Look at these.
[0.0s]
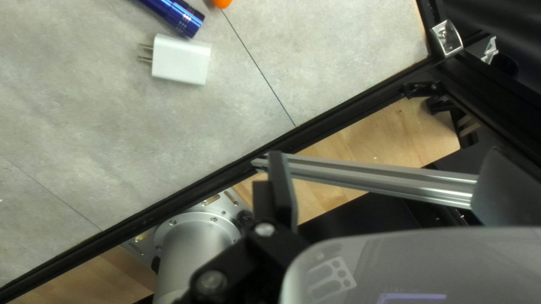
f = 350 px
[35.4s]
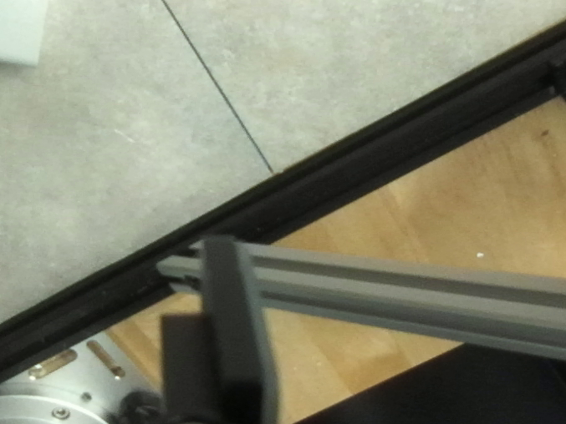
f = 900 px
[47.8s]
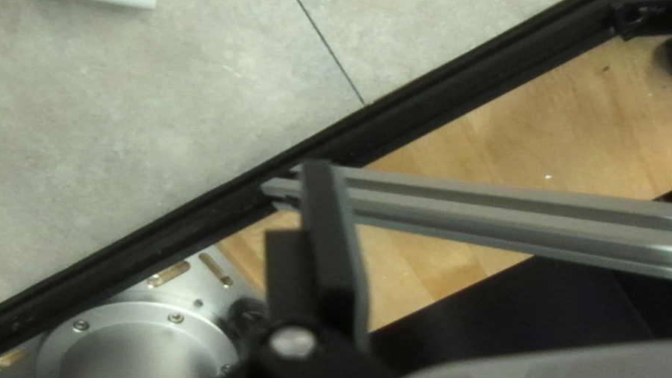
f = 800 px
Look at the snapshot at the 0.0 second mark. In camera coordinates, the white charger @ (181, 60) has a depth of 323 millimeters.
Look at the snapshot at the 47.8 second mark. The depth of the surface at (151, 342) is 453 millimeters.
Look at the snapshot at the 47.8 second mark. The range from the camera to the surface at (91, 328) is 458 millimeters.
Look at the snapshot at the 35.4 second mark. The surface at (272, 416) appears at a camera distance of 116 millimeters.
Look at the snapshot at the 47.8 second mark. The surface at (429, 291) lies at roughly 492 millimeters from the camera.
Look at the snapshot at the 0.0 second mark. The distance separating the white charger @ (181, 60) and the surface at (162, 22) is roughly 42 millimeters.
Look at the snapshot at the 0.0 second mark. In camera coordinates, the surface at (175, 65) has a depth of 326 millimeters.
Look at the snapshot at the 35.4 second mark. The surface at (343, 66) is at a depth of 387 millimeters.
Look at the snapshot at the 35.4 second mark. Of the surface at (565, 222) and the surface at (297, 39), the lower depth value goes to the surface at (297, 39).
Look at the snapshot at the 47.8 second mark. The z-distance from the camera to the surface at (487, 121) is 424 millimeters.
